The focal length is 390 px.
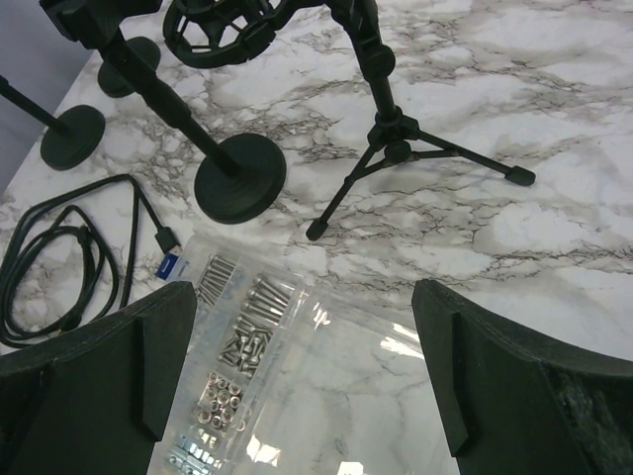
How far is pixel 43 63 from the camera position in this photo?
0.648 meters

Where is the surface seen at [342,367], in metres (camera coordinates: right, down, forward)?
(0.019, 0.106, 0.320)

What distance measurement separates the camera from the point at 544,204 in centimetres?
31.6

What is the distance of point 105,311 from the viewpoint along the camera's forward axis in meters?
0.414

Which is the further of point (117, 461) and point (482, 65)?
point (482, 65)

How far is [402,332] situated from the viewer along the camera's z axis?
1.036 ft

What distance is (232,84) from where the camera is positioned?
0.508m

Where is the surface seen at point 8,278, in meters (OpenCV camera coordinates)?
(-0.402, 0.050, 0.496)

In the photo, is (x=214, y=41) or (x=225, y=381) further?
(x=225, y=381)

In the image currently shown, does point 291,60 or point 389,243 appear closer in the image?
point 389,243

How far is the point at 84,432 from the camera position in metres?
0.079

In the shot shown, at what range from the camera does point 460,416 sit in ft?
0.340

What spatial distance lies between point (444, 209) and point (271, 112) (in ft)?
0.790

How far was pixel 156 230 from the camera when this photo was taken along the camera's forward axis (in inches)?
17.76

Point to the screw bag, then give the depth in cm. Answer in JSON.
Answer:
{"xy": [247, 376], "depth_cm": 34.2}

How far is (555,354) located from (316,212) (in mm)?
320

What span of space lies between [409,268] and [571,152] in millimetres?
167

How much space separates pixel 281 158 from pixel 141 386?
33.8cm
